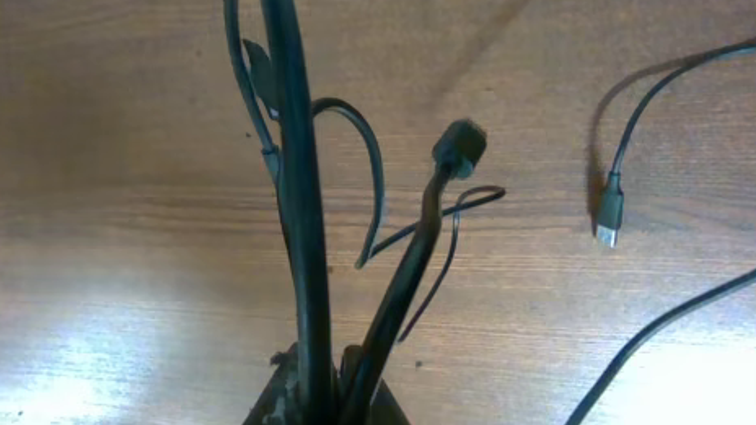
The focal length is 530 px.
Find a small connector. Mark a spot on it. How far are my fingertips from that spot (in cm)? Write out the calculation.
Where the fingertips would meet: at (331, 370), depth: about 9.5 cm
Small connector: at (610, 210), depth: about 34.3 cm
Ahead = object depth - fingertip depth = 34.3 - 9.5 = 24.8 cm
Right of the fingertips: about 18.1 cm
Down from the fingertips: about -1.2 cm
Straight-line distance = sqrt(ahead^2 + right^2 + down^2) = sqrt(24.8^2 + 18.1^2 + (-1.2)^2) = 30.7 cm
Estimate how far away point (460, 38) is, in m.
0.363
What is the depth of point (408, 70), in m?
0.375
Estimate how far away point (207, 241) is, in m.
0.432
